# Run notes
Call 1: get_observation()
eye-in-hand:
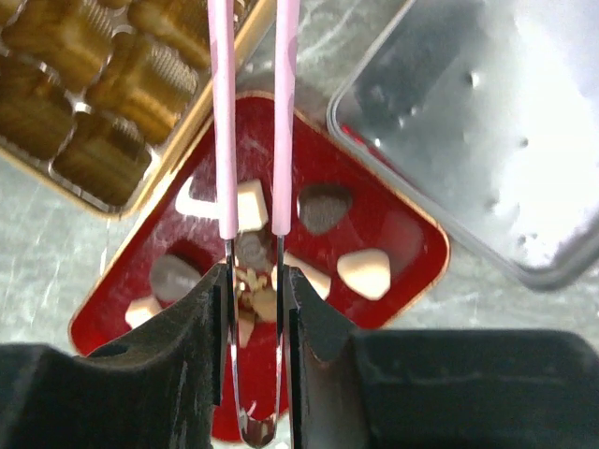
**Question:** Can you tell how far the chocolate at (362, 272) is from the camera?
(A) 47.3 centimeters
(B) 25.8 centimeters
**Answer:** (B)

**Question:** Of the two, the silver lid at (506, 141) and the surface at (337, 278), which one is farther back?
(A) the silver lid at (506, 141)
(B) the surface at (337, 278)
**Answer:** (B)

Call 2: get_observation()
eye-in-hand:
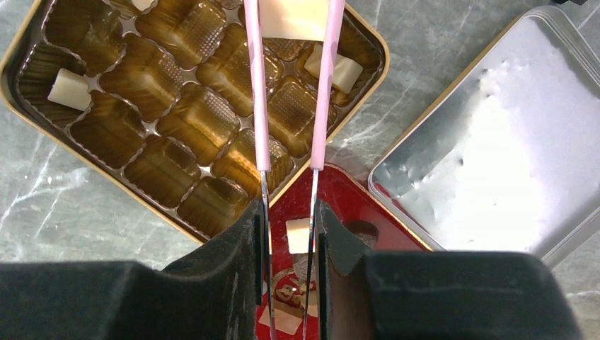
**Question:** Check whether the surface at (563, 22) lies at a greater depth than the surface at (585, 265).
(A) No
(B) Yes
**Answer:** (A)

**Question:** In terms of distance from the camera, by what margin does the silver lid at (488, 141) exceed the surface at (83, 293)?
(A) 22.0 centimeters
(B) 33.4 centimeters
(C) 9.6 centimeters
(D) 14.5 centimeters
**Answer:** (A)

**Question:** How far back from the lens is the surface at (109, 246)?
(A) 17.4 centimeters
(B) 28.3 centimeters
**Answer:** (B)

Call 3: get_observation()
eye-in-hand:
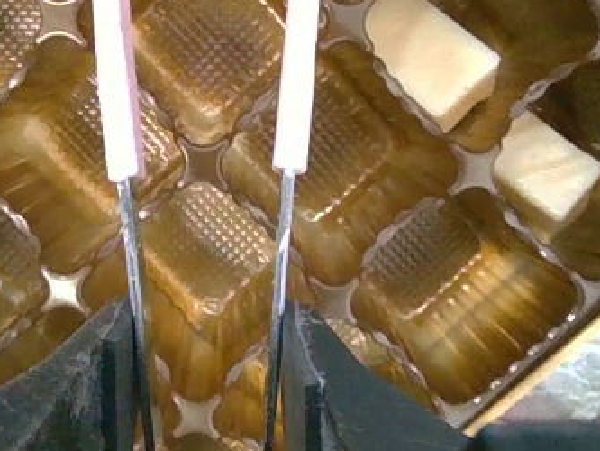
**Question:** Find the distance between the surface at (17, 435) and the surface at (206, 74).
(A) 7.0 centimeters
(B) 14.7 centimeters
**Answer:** (B)

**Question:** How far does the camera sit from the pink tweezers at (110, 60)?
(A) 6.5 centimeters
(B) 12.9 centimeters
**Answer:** (B)

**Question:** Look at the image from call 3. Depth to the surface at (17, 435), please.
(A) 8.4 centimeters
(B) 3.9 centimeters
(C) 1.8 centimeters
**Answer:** (A)

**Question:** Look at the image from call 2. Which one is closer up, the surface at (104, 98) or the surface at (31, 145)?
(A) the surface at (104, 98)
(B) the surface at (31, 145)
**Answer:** (A)

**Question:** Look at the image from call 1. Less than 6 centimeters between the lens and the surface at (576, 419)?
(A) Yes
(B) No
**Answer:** (A)

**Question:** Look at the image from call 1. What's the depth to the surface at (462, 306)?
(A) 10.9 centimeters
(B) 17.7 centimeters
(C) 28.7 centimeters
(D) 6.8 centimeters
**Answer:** (C)

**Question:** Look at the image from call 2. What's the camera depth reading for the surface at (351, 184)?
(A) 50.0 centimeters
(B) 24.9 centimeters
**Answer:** (B)

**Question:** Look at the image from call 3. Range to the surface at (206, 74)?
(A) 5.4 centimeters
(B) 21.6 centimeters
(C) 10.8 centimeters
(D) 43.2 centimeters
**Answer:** (B)

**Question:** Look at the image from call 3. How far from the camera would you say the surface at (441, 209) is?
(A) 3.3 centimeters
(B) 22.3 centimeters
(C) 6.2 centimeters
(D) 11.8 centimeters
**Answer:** (B)

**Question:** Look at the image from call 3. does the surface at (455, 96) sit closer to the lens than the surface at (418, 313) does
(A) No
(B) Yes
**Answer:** (B)

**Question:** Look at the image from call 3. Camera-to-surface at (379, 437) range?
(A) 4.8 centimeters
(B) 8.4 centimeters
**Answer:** (B)

